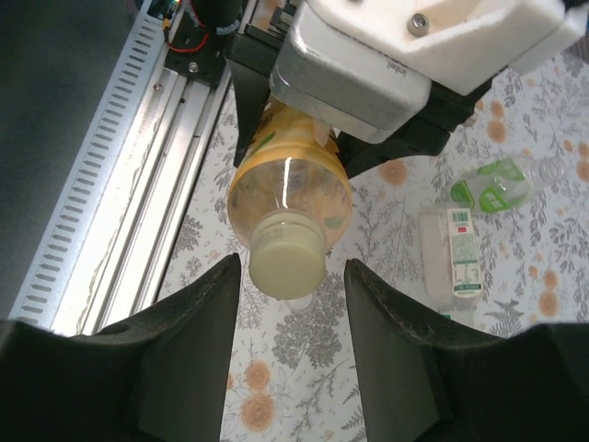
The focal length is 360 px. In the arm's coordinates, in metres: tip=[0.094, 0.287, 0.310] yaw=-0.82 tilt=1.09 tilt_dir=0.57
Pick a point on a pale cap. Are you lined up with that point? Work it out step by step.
Pale cap: at (287, 265)
Going straight down, the gripper lands at: (292, 266)
Gap right in the image ≈ -0.006 m
Gap up in the image ≈ -0.002 m
Image right, in the arm's axes = (cos(yaw), sin(yaw)) = (cos(-0.82), sin(-0.82)) = (0.682, -0.731)
Image up, in the arm's axes = (-sin(yaw), cos(yaw)) = (0.731, 0.682)
Move = gap right × image right + gap up × image up = -0.006 × (0.682, -0.731) + (-0.002) × (0.731, 0.682) = (-0.006, 0.003) m
New position = tip + move = (0.094, 0.287) + (-0.006, 0.003) = (0.088, 0.290) m
Distance to move = √((-0.006)² + 0.003²) = 0.007 m
Lined up (within 0.02 m)? 0.007 < 0.02, so yes
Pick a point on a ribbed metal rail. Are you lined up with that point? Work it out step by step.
Ribbed metal rail: at (90, 168)
Going straight down, the gripper lands at: (292, 266)
Gap right in the image ≈ -0.146 m
Gap up in the image ≈ 0.124 m
Image right, in the arm's axes = (cos(yaw), sin(yaw)) = (cos(-0.82), sin(-0.82)) = (0.682, -0.731)
Image up, in the arm's axes = (-sin(yaw), cos(yaw)) = (0.731, 0.682)
Move = gap right × image right + gap up × image up = -0.146 × (0.682, -0.731) + 0.124 × (0.731, 0.682) = (-0.009, 0.191) m
New position = tip + move = (0.094, 0.287) + (-0.009, 0.191) = (0.085, 0.478) m
Distance to move = √((-0.009)² + 0.191²) = 0.191 m
Lined up (within 0.02 m)? 0.191 ≥ 0.02, so no
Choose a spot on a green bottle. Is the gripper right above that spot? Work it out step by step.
Green bottle: at (497, 181)
Going straight down, the gripper lands at: (292, 266)
Gap right in the image ≈ 0.329 m
Gap up in the image ≈ 0.122 m
Image right, in the arm's axes = (cos(yaw), sin(yaw)) = (cos(-0.82), sin(-0.82)) = (0.682, -0.731)
Image up, in the arm's axes = (-sin(yaw), cos(yaw)) = (0.731, 0.682)
Move = gap right × image right + gap up × image up = 0.329 × (0.682, -0.731) + 0.122 × (0.731, 0.682) = (0.314, -0.157) m
New position = tip + move = (0.094, 0.287) + (0.314, -0.157) = (0.408, 0.130) m
Distance to move = √(0.314² + (-0.157)²) = 0.351 m
Lined up (within 0.02 m)? 0.351 ≥ 0.02, so no
